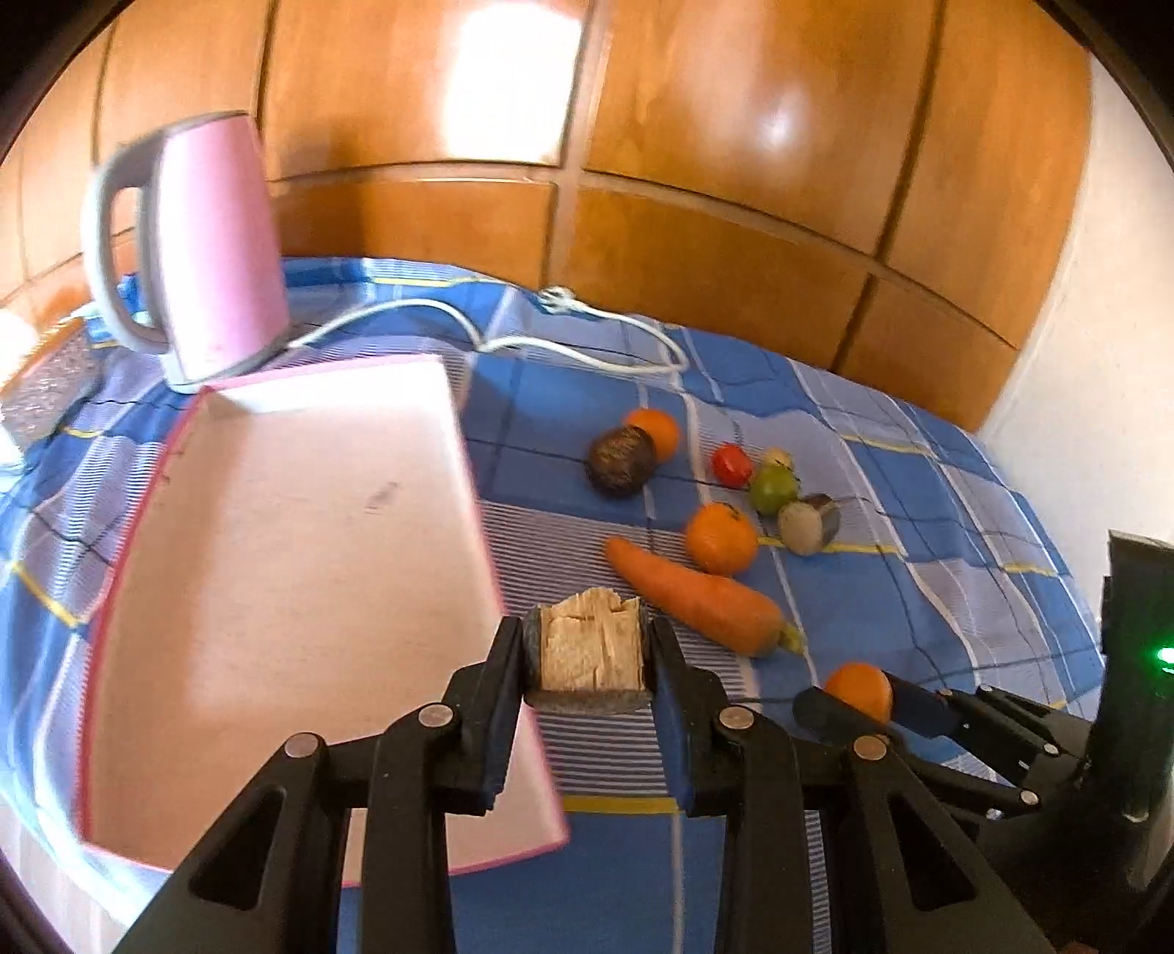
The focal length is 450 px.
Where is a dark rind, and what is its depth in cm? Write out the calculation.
Position in the image: (591, 652)
Opposite edges: (527, 654), (647, 650)
Span in pixels = sqrt((647 - 527)**2 + (654 - 650)**2) = 120 px
Actual span ~ 2.9 cm
Distance = focal length * actual span / span in pixels = 450 * 2.9 / 120 = 10.9 cm
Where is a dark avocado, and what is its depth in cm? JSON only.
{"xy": [621, 461], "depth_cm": 25.2}
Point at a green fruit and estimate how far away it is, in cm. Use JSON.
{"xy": [771, 487], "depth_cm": 26.6}
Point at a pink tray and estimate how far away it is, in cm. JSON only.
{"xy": [279, 587], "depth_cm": 17.2}
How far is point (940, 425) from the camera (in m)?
0.483
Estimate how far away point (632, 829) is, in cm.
13.2
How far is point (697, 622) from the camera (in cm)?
19.5
